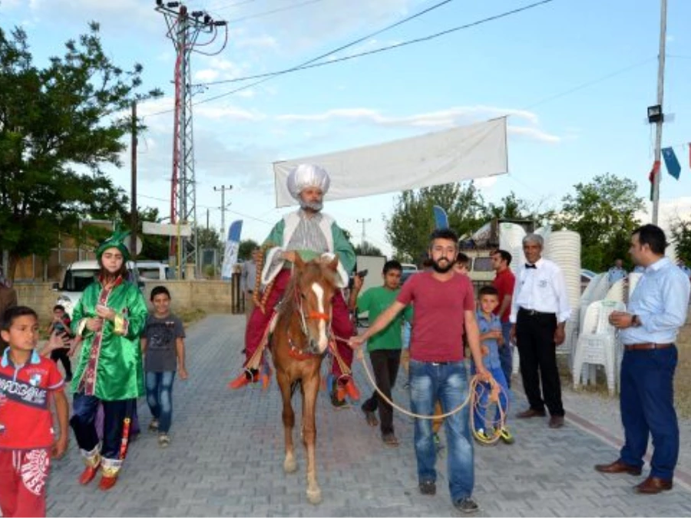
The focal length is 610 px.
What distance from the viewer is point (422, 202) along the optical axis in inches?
1631

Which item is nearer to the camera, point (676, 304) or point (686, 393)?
point (676, 304)

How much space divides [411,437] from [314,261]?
280 centimetres

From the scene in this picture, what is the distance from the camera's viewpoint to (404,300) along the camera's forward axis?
4.67 m

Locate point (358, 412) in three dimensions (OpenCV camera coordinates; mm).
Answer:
(163, 1905, 7586)

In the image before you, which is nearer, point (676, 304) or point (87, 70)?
point (676, 304)

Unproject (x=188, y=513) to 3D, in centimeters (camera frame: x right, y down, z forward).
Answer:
(-113, 184, 434)

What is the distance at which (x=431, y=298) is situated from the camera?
4573 millimetres

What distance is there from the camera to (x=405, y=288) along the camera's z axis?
15.3ft

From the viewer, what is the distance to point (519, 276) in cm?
700

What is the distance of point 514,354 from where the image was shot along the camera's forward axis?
10364 mm

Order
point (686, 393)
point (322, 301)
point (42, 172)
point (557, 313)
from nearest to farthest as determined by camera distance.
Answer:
1. point (322, 301)
2. point (557, 313)
3. point (686, 393)
4. point (42, 172)

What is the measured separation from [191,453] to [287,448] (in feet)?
3.57

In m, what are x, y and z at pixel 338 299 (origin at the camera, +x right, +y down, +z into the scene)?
(-0.06, 0.36, 5.32)

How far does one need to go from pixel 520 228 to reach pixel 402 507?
994cm

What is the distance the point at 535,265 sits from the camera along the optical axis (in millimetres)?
6847

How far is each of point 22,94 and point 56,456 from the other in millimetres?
14583

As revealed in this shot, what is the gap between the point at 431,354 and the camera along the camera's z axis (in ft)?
15.0

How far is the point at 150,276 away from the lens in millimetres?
28123

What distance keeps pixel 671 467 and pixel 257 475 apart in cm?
328

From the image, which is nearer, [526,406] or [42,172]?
[526,406]

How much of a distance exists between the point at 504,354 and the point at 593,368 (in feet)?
8.31

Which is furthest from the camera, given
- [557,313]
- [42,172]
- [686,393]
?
[42,172]
